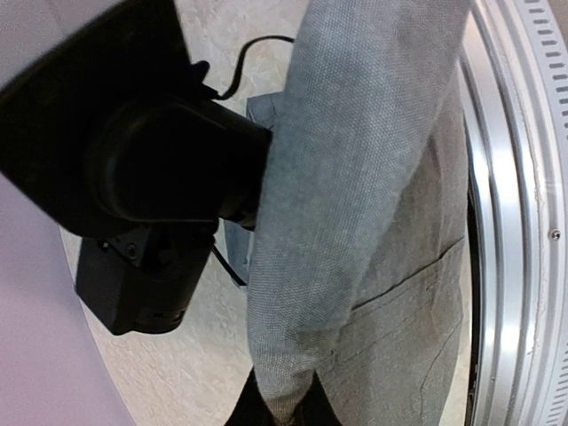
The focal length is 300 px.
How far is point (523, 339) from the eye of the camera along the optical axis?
0.218m

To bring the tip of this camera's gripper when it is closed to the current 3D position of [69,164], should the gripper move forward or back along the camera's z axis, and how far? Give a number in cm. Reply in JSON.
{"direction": "back", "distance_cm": 3.6}

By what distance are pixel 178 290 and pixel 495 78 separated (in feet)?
0.960

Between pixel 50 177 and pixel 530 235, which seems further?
pixel 530 235

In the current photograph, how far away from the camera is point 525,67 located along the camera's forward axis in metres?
0.187

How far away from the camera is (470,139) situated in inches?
8.76

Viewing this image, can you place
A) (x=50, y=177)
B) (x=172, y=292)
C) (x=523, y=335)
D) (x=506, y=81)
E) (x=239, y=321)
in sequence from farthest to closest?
(x=239, y=321)
(x=523, y=335)
(x=506, y=81)
(x=172, y=292)
(x=50, y=177)

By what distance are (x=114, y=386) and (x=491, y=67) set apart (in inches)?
34.79

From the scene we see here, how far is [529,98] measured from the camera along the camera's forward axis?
0.627ft

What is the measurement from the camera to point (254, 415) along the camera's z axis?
0.066 meters

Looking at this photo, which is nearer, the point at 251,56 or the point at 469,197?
the point at 469,197

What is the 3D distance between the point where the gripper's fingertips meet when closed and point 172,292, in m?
0.079

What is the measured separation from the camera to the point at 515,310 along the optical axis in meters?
0.221

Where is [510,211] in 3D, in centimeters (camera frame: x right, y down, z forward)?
(20.3, 0.3, 21.5)

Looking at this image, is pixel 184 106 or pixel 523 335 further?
pixel 523 335

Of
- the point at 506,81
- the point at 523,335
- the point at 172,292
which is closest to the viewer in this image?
the point at 172,292

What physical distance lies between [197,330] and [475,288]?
1.147 feet

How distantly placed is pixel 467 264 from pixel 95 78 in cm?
29.2

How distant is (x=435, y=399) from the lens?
25.2cm

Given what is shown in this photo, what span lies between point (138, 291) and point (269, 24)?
0.284 meters

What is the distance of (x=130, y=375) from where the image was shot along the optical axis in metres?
0.506

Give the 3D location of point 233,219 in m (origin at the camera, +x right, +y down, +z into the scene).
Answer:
(-0.026, 0.006, 0.160)

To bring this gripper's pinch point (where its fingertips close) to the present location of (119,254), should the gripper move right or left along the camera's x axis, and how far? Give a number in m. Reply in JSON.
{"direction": "left", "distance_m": 0.072}

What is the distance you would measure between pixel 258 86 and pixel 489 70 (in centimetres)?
22.6

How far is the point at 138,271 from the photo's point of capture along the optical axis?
0.124 metres

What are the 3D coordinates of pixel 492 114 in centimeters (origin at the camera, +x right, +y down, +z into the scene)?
(18.2, -8.1, 21.0)

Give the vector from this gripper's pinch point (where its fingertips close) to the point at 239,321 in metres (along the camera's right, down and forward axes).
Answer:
(-0.053, 0.088, 0.262)
